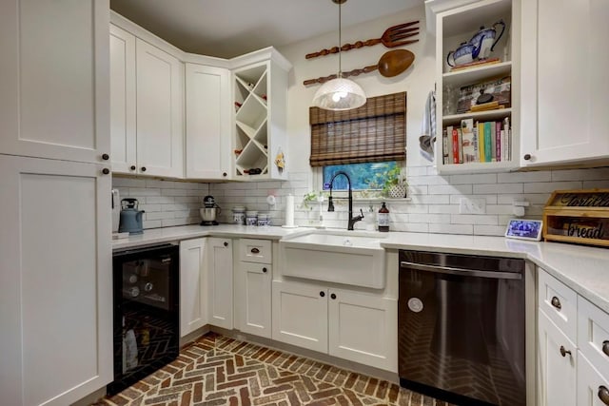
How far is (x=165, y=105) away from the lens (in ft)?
8.05

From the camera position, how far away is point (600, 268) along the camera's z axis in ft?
3.61

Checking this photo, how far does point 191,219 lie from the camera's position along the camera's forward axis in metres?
3.12

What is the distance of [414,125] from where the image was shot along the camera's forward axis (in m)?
2.34

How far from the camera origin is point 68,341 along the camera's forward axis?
59.4 inches

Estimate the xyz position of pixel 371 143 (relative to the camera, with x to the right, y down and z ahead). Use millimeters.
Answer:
(596, -532, 2494)

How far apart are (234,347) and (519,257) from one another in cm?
210

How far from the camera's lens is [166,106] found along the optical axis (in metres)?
2.47

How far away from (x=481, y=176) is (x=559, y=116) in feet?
2.17

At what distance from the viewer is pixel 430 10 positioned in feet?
6.19

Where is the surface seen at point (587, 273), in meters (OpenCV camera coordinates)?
(1.05, 0.26, 1.04)

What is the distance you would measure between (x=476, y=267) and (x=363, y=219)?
107 cm

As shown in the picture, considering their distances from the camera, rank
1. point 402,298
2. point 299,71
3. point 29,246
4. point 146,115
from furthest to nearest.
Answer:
point 299,71 > point 146,115 > point 402,298 > point 29,246

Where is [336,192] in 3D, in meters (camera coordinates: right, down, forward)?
(0.30, -0.10, 2.66)

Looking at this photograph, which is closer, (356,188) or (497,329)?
(497,329)

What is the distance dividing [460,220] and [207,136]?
2339 mm

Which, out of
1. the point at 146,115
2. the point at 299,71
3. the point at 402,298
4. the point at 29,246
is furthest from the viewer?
the point at 299,71

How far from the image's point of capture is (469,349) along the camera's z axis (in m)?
1.57

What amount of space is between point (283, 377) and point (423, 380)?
2.96ft

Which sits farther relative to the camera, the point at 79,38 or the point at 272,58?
the point at 272,58

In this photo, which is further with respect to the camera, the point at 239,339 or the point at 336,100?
the point at 239,339

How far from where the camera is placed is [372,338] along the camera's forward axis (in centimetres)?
184

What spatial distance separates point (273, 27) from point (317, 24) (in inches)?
15.8
